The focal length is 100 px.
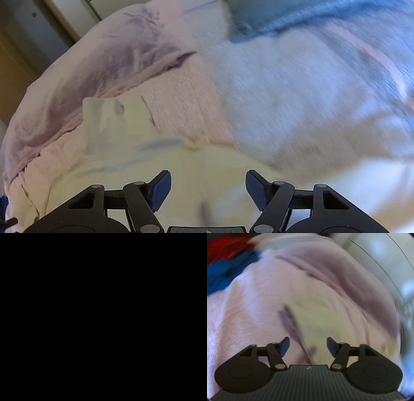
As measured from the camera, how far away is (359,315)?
0.972 feet

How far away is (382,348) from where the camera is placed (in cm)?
29.5

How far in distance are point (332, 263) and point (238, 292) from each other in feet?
0.881

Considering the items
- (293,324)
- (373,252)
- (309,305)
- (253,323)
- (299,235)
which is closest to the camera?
(253,323)

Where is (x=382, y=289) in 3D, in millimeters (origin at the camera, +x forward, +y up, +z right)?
(352, 139, 351)

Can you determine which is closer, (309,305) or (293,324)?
(293,324)

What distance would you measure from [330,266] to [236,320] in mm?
285

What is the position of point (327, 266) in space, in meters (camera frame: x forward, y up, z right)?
(0.266, 0.162, 0.054)

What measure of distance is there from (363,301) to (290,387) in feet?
1.142

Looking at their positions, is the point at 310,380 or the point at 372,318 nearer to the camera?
the point at 310,380

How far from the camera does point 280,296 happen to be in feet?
0.638

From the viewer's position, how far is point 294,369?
0.192 feet

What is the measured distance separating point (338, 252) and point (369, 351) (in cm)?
32.5

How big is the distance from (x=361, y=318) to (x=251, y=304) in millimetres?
317

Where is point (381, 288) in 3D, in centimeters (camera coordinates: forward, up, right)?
(34.8, 14.2, 33.9)

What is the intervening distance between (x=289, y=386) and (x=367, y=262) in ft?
5.645

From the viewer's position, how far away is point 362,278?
0.285 metres

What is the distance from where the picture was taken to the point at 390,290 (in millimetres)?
1225

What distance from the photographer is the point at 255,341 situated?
0.432ft

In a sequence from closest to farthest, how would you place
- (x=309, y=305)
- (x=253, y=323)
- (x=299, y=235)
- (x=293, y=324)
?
(x=253, y=323), (x=293, y=324), (x=309, y=305), (x=299, y=235)

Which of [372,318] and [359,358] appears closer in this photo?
[359,358]

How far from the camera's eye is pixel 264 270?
0.658 feet

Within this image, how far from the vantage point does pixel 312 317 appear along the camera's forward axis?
0.210 metres
